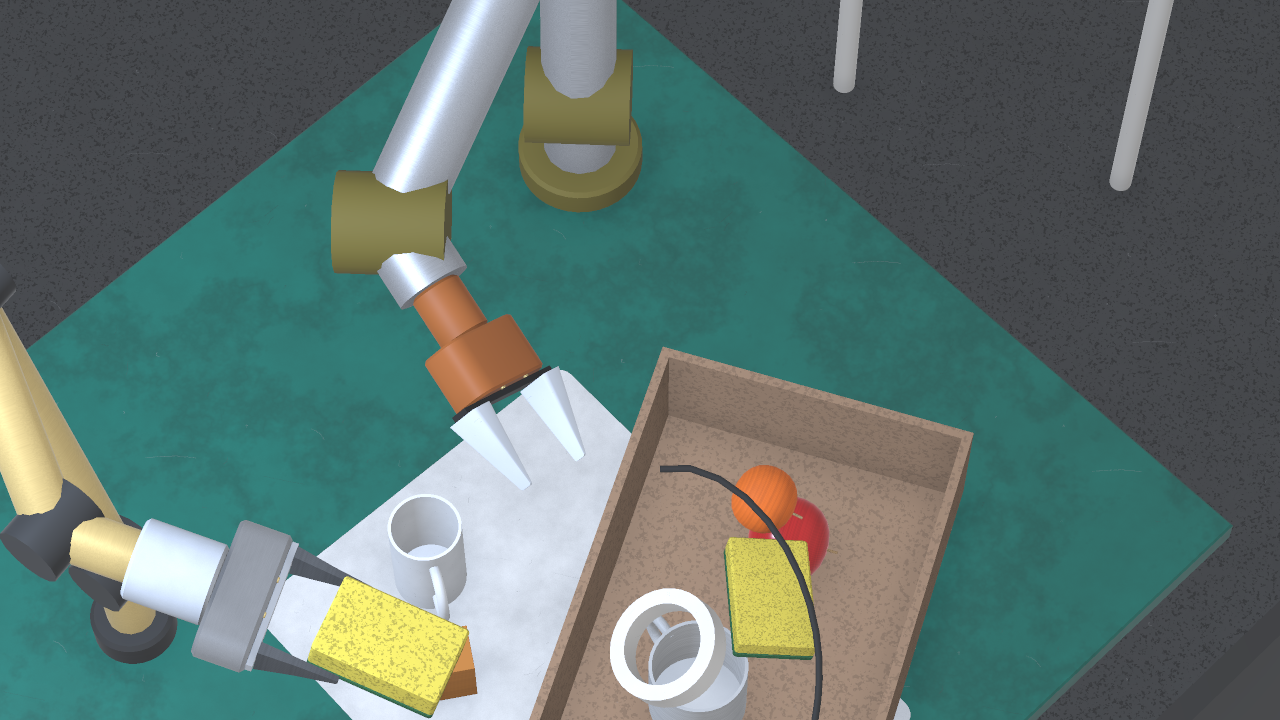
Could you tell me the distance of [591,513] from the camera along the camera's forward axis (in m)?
3.359

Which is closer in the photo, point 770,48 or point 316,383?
point 316,383

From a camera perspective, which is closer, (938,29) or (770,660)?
(770,660)

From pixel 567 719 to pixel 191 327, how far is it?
55.5 centimetres

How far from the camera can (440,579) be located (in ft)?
10.583

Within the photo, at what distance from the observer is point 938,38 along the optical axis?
15.240 feet

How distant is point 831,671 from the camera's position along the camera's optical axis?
10.755ft

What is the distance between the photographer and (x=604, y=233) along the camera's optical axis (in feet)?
11.502

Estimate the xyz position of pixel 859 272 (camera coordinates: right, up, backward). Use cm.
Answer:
(21.6, 8.6, -348.4)

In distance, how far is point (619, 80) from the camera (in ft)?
11.133

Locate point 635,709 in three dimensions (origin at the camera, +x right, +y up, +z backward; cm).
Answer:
(-0.4, -32.1, -326.0)

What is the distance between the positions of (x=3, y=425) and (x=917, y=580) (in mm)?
914

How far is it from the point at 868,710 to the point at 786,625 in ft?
0.451

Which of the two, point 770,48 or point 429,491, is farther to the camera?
point 770,48

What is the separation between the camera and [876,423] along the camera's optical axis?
10.788 ft

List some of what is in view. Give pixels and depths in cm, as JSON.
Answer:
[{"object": "mug", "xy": [427, 552], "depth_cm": 333.5}, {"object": "sponge", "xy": [767, 599], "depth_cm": 319.6}]

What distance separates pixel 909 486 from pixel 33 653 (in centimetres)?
83.6

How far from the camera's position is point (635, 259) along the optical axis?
3.492 meters
